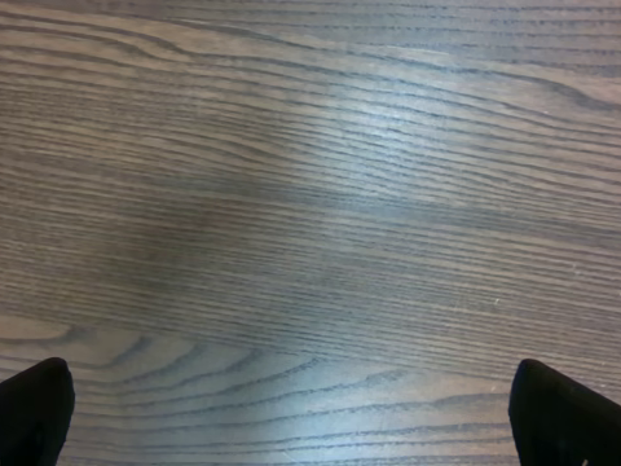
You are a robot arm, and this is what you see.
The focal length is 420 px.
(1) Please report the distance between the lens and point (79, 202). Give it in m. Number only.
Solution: 0.214
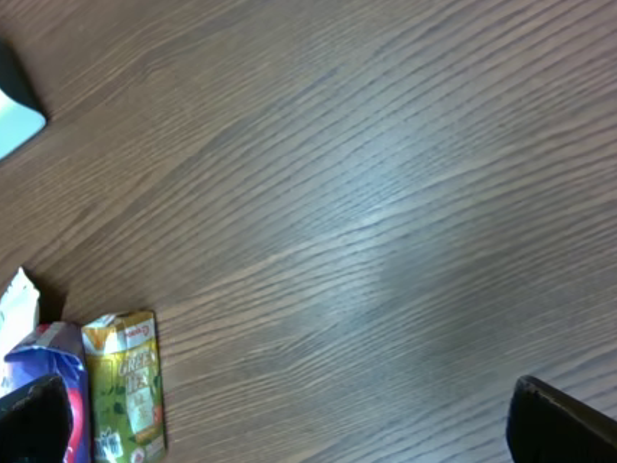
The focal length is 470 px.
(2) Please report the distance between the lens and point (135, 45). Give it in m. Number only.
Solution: 0.431
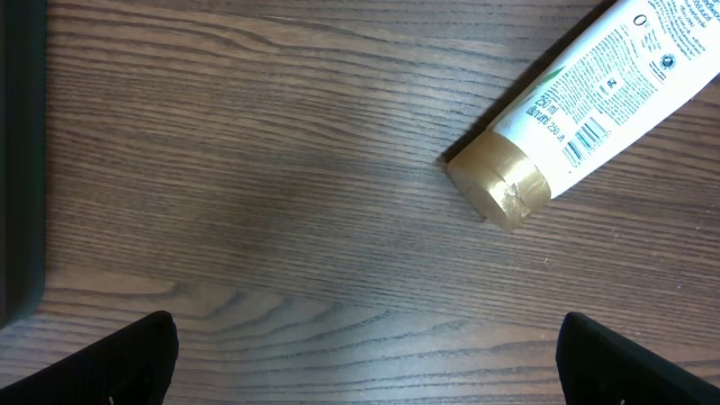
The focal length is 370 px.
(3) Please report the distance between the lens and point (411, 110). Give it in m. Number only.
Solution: 0.212
